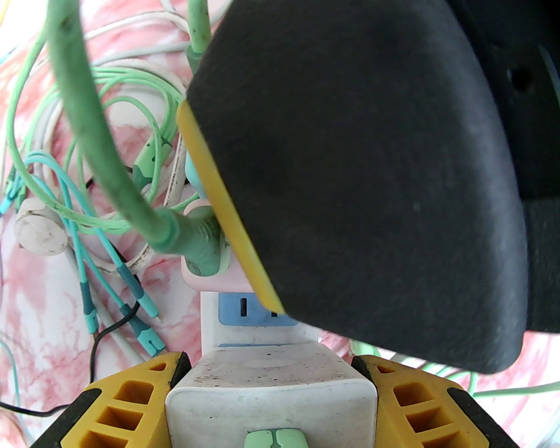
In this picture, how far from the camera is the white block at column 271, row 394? From where the picture was taken, the white block at column 271, row 394 is about 0.061m away.
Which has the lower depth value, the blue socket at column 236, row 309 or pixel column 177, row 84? Depth-wise, of the blue socket at column 236, row 309 and pixel column 177, row 84, the nearer is the blue socket at column 236, row 309.
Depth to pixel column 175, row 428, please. Looking through the camera, pixel column 175, row 428 is about 0.052m away.
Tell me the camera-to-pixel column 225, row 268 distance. The distance between the lens and pixel column 225, row 268 is 0.074m.
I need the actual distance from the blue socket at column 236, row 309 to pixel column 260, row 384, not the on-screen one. The vector from the blue socket at column 236, row 309 to pixel column 260, row 384 has a length of 0.043m.
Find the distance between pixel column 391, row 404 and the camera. In camera coordinates, pixel column 391, row 404 has a depth of 0.058m.
